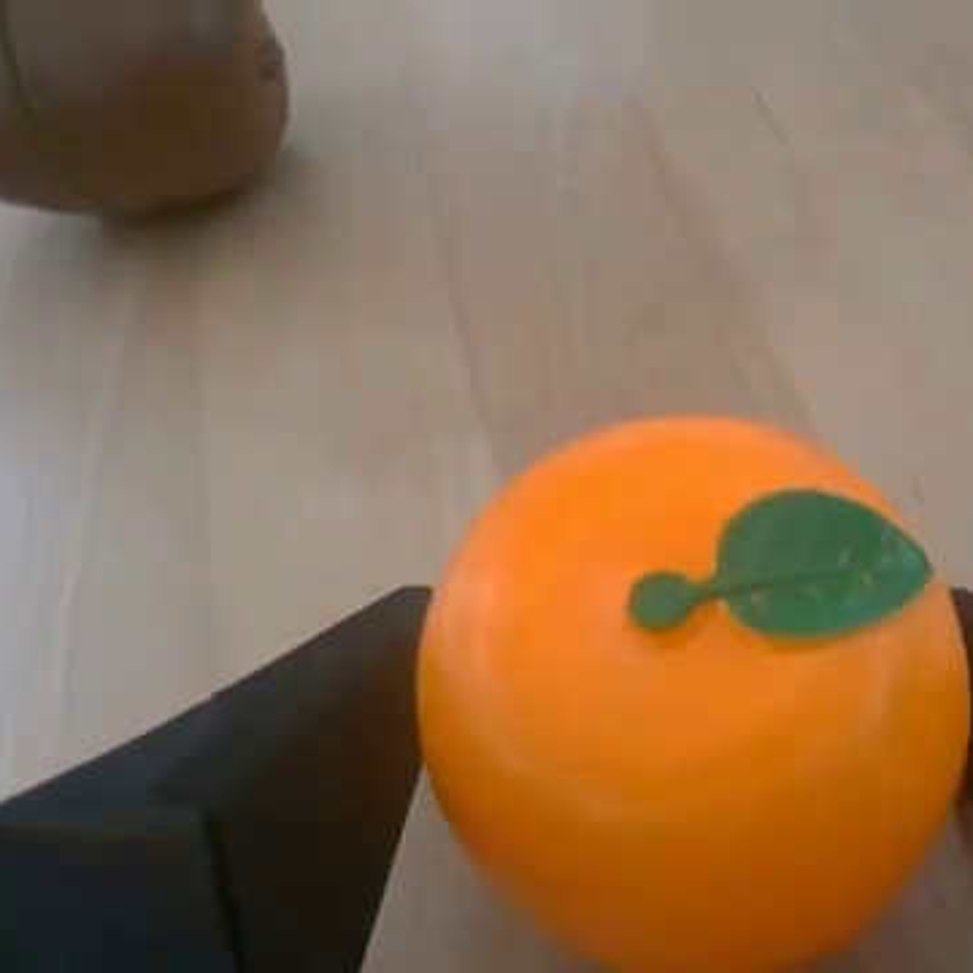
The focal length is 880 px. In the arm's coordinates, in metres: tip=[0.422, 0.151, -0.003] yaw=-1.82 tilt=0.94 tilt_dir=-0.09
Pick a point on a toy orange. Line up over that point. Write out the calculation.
Toy orange: at (687, 687)
Spot straight below the gripper: (703, 625)
Offset right in the image ≈ 0.002 m
Offset up in the image ≈ -0.020 m
Image right, in the arm's axes = (cos(yaw), sin(yaw)) = (cos(-1.82), sin(-1.82)) = (-0.247, -0.969)
Image up, in the arm's axes = (-sin(yaw), cos(yaw)) = (0.969, -0.247)
Move = offset right * image right + offset up * image up = 0.002 * (-0.247, -0.969) + (-0.020) * (0.969, -0.247) = (-0.020, 0.003) m
Target = tip + move = (0.422, 0.151) + (-0.020, 0.003) = (0.402, 0.154) m
Distance to move = sqrt((-0.020)^2 + 0.003^2) = 0.02022 m
Already lined up (within 0.02 m)? 0.02022 >= 0.02, so no
